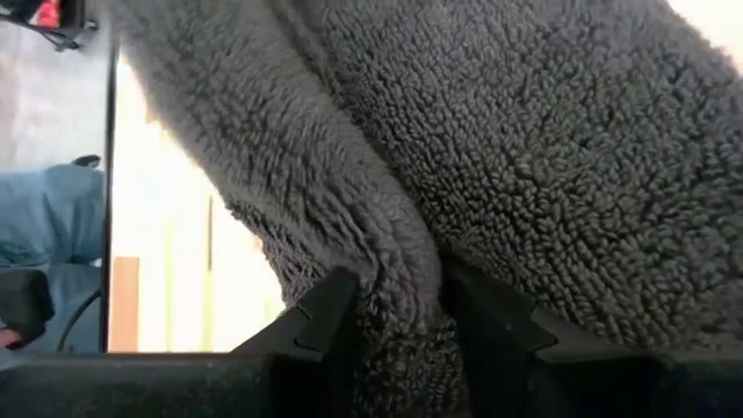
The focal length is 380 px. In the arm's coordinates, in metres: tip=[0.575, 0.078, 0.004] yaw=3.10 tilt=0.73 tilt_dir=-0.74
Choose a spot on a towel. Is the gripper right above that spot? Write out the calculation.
Towel: at (401, 273)
Going straight down, the gripper lands at: (408, 274)
Gap right in the picture ≈ 0.008 m
Gap up in the picture ≈ 0.001 m
Picture right, in the arm's axes = (cos(yaw), sin(yaw)) = (cos(3.10), sin(3.10)) = (-0.999, 0.042)
Picture up, in the arm's axes = (-sin(yaw), cos(yaw)) = (-0.042, -0.999)
Move = gap right × picture right + gap up × picture up = 0.008 × (-0.999, 0.042) + 0.001 × (-0.042, -0.999) = (-0.008, -0.001) m
New position = tip + move = (0.575, 0.078) + (-0.008, -0.001) = (0.567, 0.077) m
Distance to move = √((-0.008)² + (-0.001)²) = 0.008 m
Lined up (within 0.02 m)? 0.008 < 0.02, so yes
